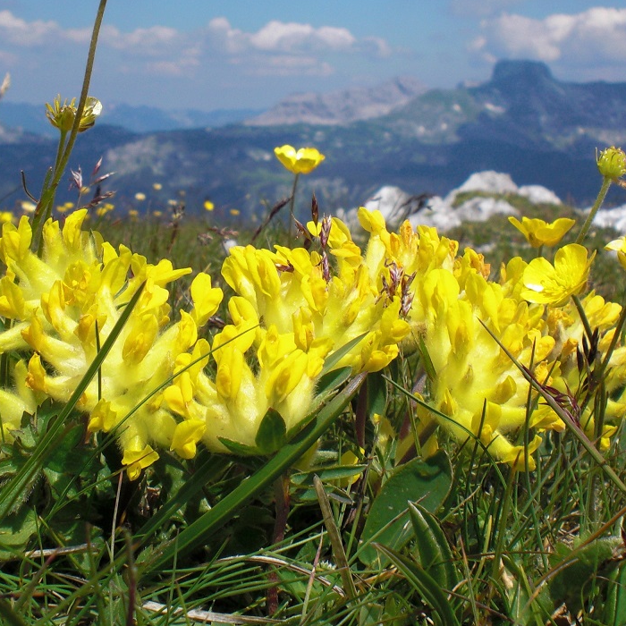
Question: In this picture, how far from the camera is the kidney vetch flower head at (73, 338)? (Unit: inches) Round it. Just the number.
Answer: 7

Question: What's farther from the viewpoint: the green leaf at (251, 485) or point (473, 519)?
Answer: point (473, 519)

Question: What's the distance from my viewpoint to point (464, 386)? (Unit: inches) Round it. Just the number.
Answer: 7

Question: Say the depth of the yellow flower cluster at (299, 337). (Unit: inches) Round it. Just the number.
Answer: 7

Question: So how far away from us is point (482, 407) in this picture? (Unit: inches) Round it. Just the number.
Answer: 7

